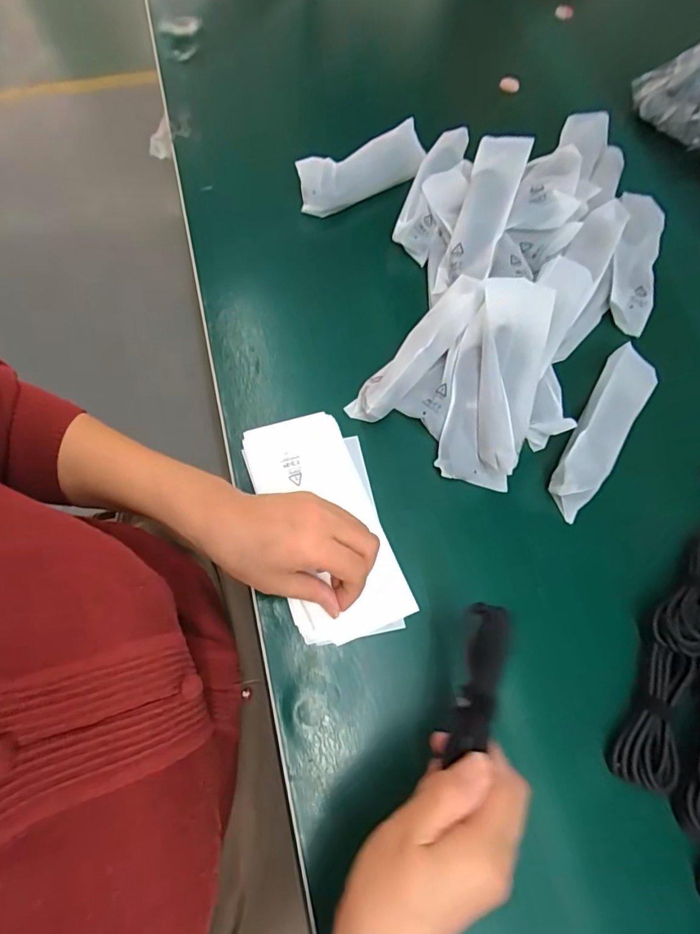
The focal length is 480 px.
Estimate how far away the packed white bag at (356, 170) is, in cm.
48.6
